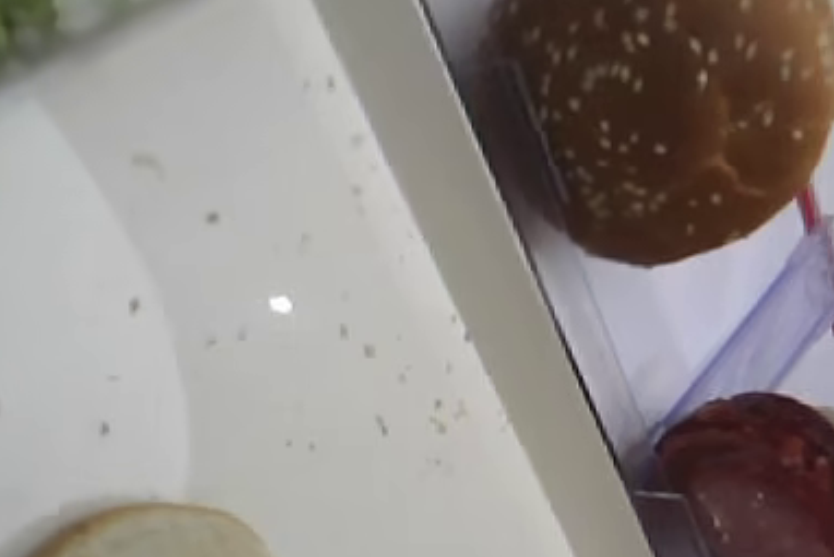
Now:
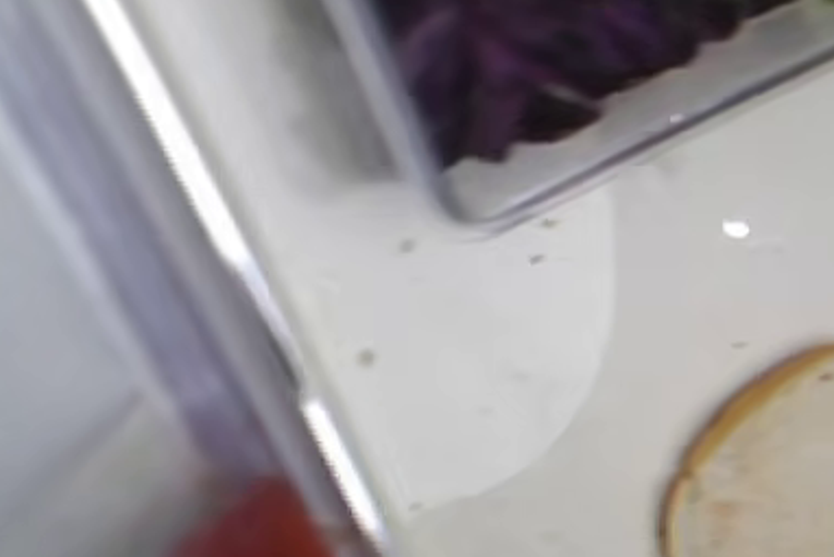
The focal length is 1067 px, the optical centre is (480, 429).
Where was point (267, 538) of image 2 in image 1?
out of view
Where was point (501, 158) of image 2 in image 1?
out of view
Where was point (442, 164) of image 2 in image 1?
out of view
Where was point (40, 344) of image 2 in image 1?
out of view
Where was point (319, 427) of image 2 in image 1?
out of view
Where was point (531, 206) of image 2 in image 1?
out of view
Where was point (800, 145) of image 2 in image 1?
out of view
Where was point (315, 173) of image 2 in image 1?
out of view
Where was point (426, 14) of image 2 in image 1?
out of view
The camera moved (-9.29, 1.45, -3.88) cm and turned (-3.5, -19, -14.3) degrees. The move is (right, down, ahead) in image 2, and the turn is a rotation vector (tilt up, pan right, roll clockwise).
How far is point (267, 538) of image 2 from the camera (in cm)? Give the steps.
Match in image 1: out of view, so can't triangulate
Estimated depth: about 17.1 cm
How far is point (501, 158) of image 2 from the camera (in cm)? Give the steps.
Match in image 1: out of view, so can't triangulate
Estimated depth: about 17.7 cm
